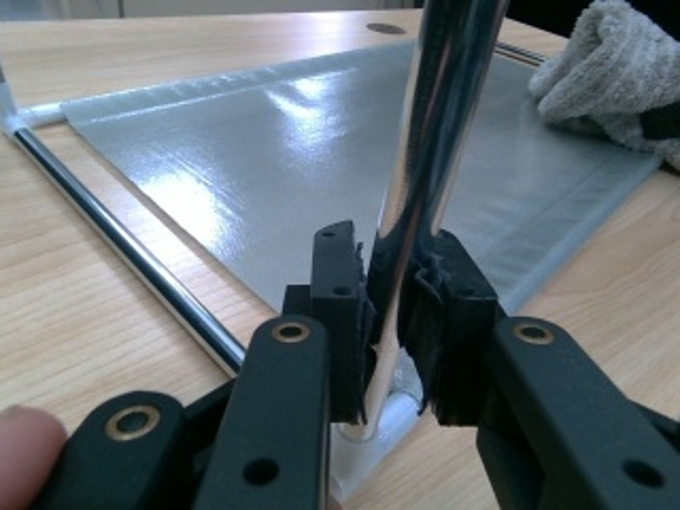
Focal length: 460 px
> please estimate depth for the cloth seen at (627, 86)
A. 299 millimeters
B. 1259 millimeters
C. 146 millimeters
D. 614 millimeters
A
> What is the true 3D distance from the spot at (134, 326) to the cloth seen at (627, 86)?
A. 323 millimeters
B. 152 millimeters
A
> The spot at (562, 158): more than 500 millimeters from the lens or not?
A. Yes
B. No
B
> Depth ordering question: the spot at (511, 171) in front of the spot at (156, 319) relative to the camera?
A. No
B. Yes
A
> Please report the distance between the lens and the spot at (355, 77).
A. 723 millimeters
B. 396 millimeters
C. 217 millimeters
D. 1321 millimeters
B
